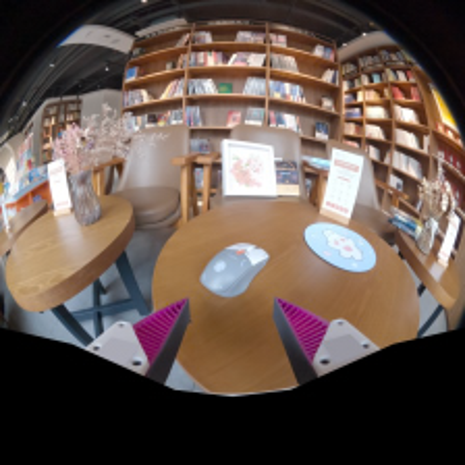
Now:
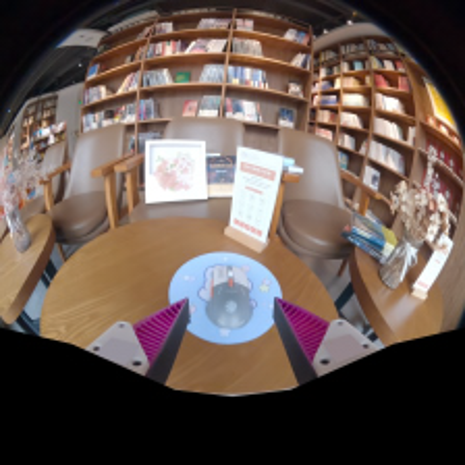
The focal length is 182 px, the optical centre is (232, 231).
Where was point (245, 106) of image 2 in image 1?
[287, 119]
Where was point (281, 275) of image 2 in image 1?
[365, 237]
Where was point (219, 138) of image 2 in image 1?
[280, 144]
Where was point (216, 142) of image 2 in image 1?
[278, 148]
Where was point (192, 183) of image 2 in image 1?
[263, 182]
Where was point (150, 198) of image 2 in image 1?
[228, 191]
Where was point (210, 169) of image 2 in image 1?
[277, 171]
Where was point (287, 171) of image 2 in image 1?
hidden
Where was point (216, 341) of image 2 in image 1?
[352, 269]
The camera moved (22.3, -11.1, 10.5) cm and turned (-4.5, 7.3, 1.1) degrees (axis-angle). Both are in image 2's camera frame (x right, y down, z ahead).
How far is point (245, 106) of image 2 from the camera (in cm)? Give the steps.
Same point in image 1: (287, 119)
Lens distortion: too large to triangulate
Estimated depth ≈ 143.0 cm
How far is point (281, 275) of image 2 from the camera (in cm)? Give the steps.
Same point in image 1: (365, 237)
Lens distortion: too large to triangulate
Estimated depth ≈ 35.5 cm
